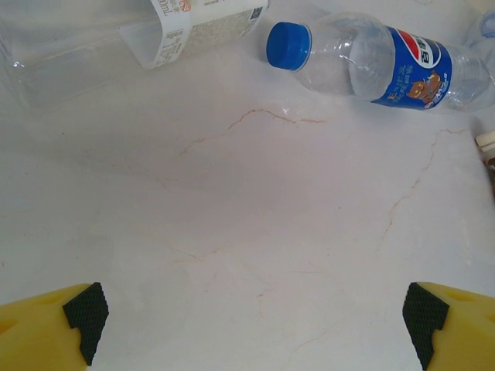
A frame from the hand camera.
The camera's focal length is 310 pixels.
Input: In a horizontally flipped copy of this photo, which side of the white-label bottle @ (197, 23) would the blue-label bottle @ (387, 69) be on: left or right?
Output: Left.
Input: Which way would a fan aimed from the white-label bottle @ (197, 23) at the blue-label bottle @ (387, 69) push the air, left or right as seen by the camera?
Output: Right.
